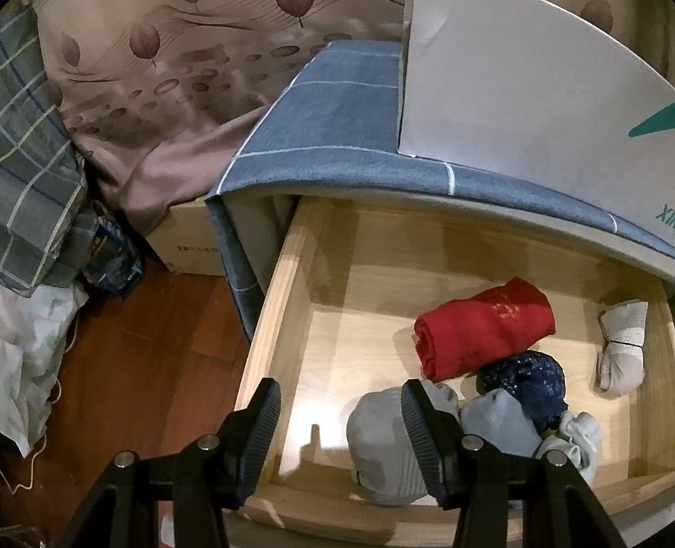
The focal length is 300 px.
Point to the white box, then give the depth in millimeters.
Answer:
[539, 105], 115 millimeters

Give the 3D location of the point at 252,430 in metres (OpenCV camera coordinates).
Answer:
(-0.026, 0.046, 0.077)

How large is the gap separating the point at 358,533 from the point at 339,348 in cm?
15.5

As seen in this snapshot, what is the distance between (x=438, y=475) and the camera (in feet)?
0.204

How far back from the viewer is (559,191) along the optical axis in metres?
0.153

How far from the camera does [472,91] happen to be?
12.4cm

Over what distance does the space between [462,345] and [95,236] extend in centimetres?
72.8

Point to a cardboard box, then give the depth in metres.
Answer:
(189, 241), 0.577 metres

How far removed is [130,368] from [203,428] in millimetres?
255

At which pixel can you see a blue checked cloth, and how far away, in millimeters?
[344,130], 185 millimeters

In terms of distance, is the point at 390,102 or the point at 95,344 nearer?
the point at 390,102

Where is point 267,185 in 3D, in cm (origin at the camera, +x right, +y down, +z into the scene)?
(-3.8, -4.9, 15.7)

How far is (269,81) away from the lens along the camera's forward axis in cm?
44.4

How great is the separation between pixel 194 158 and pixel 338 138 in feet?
1.494

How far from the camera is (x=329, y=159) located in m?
0.161

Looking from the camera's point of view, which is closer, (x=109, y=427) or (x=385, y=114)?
(x=385, y=114)

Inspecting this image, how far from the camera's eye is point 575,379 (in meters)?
0.218

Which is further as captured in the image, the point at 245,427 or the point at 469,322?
the point at 469,322

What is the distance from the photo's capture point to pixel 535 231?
0.150 m

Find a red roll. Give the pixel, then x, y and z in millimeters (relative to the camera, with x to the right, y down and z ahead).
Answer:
(485, 329), at (114, 41, 206)

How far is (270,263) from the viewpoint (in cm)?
24.8

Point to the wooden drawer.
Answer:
(271, 310)

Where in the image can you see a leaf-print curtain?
[174, 66]
